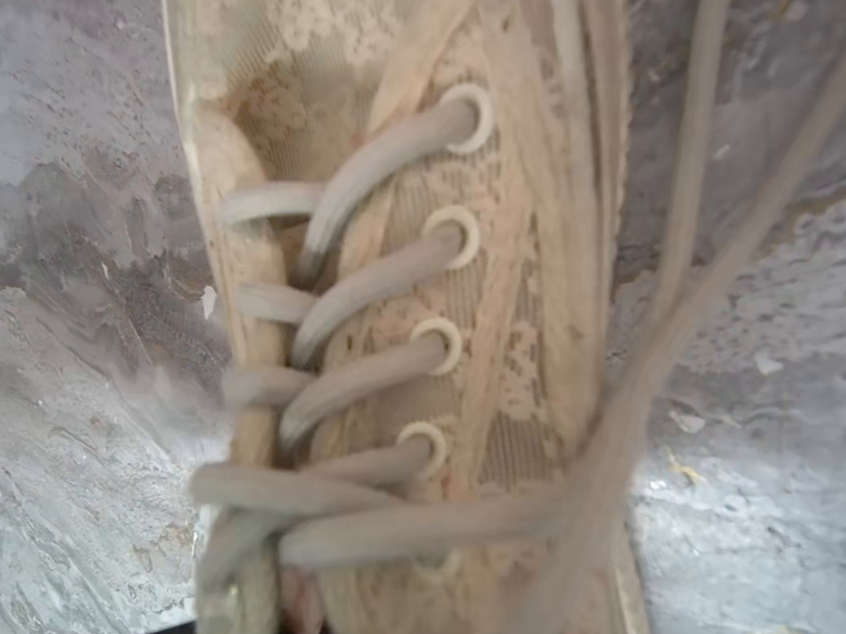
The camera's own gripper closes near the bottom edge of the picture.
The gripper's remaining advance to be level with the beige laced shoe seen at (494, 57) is 3.0 centimetres.
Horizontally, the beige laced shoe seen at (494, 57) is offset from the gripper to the right.
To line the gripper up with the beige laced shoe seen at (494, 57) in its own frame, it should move 1.8 centimetres right and 9.7 centimetres up.
